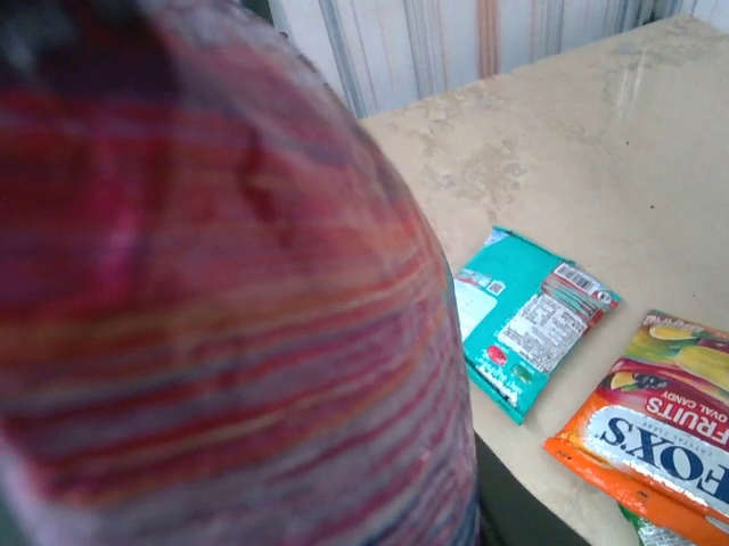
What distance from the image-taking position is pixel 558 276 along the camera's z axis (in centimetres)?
39.0

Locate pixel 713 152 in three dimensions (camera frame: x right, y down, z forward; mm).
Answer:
(374, -125, 473)

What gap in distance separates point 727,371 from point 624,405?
0.219 ft

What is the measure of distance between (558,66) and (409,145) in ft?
0.837

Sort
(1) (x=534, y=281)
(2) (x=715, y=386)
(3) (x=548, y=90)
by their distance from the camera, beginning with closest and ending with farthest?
(2) (x=715, y=386)
(1) (x=534, y=281)
(3) (x=548, y=90)

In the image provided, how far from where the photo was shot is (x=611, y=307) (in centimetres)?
37.5

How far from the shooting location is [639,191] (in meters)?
0.465

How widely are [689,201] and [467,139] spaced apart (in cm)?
25.9

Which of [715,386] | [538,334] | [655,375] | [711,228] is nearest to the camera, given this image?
[715,386]

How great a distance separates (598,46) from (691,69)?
13.5cm

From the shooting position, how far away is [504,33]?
2.270 feet

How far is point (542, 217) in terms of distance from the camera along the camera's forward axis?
47.3 cm

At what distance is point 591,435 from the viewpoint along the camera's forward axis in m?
0.311

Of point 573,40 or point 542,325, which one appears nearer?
point 542,325

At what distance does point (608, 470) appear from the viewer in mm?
293

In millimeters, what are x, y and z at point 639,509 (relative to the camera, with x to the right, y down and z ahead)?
(169, 146, 271)

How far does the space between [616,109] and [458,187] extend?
0.744ft

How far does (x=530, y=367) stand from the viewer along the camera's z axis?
35.1cm

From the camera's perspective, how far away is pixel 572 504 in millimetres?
306

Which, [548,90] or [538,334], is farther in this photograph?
[548,90]

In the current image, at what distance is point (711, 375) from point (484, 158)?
0.342m

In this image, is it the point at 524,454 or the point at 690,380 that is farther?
the point at 524,454

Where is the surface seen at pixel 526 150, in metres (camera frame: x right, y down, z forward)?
(0.201, -0.146, 0.545)
